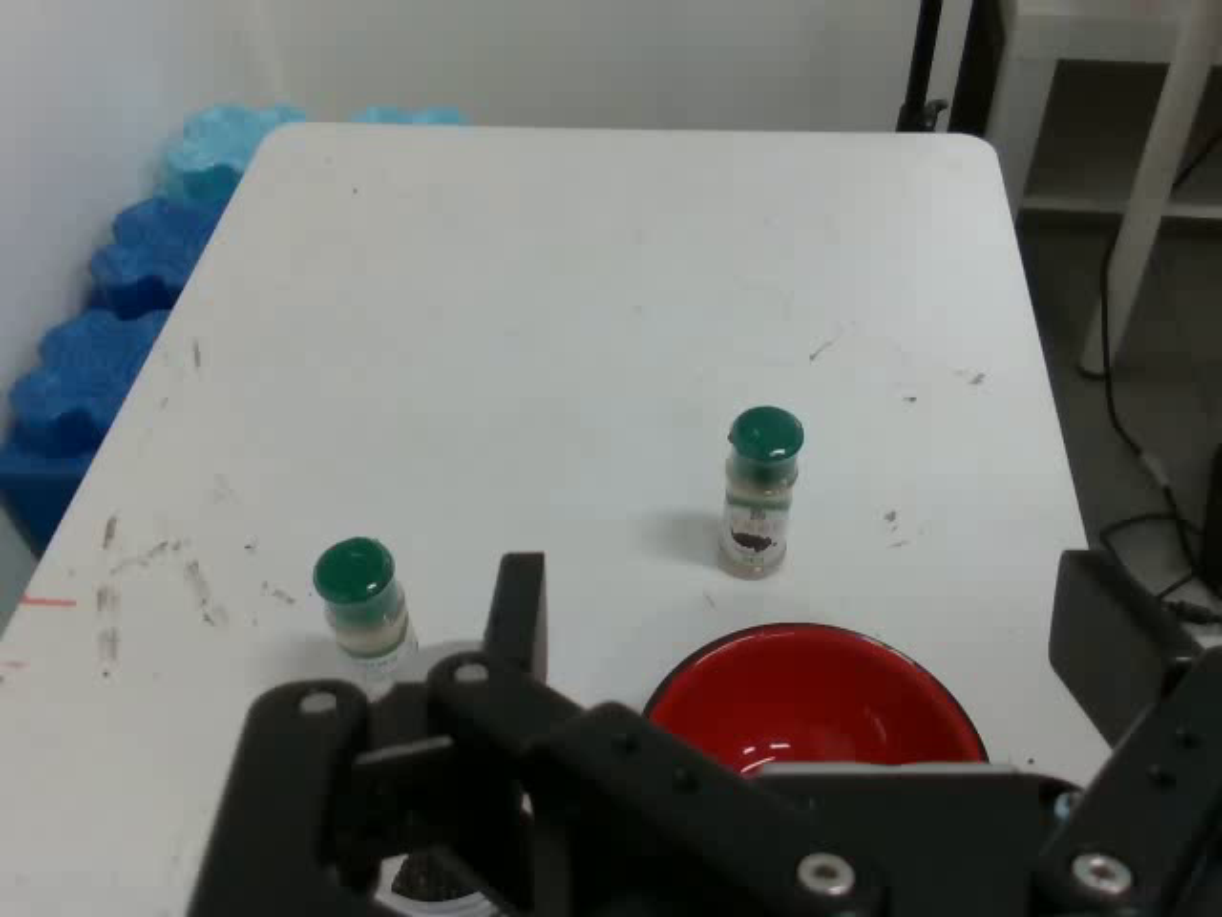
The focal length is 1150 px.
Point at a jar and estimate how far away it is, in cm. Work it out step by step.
Position in the image: (766, 434)
Endpoints: (725, 488), (792, 495)
Size in the image = √((792 − 725)² + (495 − 488)²) = 67 px
True size ≈ 3.4 cm
Depth = focal length × true size / size in the image = 1150 × 3.4 / 67 = 58.4 cm
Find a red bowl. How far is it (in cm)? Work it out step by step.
Position in the image: (774, 692)
Endpoints: (647, 704), (945, 690)
Size in the image = √((945 − 647)² + (704 − 690)²) = 298 px
True size ≈ 13.3 cm
Depth = focal length × true size / size in the image = 1150 × 13.3 / 298 = 51.3 cm
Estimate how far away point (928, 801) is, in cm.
11.4
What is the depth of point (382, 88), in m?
1.31
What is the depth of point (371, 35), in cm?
126.4
